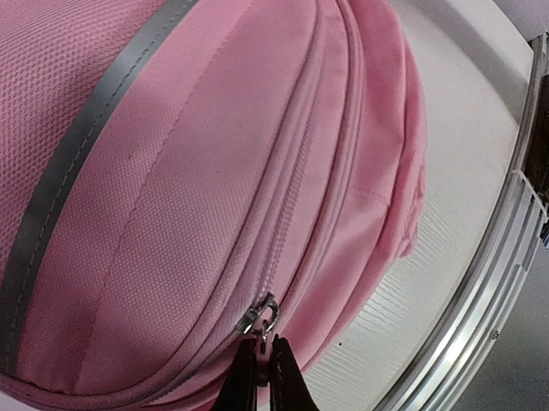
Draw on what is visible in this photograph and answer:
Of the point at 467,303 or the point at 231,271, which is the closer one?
the point at 231,271

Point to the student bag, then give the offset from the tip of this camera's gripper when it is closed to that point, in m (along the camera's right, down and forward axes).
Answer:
(198, 189), offset (-0.023, -0.055, 0.001)

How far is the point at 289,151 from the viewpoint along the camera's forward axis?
0.347ft

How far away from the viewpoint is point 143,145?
0.297 feet

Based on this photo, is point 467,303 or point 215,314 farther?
point 467,303

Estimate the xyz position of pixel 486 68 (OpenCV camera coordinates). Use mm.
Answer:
(271, -163, 264)

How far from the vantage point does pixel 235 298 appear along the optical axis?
93mm

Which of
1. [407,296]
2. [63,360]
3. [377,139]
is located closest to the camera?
[63,360]

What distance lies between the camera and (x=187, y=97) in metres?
0.097

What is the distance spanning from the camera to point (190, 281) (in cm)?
9.0

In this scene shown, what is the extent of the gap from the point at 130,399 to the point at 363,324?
19.4 cm

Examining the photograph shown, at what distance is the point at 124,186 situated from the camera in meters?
0.088

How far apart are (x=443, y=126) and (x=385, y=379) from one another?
25.2 cm

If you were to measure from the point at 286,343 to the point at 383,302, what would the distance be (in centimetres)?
17.6

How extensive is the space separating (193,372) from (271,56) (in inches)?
4.92

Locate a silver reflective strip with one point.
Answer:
(81, 145)

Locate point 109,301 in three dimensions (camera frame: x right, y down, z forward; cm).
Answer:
(-5.5, 3.5, 8.7)

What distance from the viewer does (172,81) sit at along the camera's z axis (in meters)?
0.095

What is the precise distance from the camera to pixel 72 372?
0.276ft
